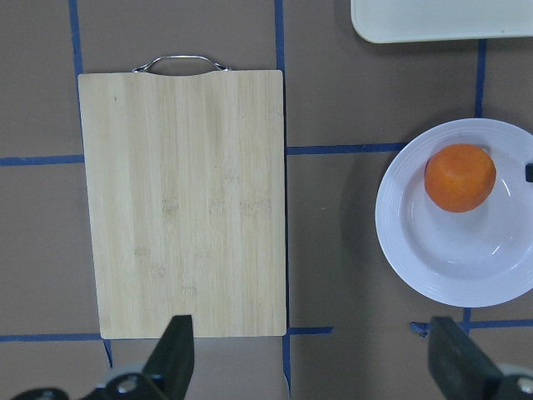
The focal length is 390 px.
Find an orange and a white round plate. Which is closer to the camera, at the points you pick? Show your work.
Orange: pixel (460, 178), depth ≈ 43.6 cm
White round plate: pixel (469, 258), depth ≈ 49.6 cm
Depths: 43.6 < 49.6
Answer: orange
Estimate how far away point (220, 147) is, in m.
0.463
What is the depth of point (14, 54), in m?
0.460
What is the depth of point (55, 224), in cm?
49.3
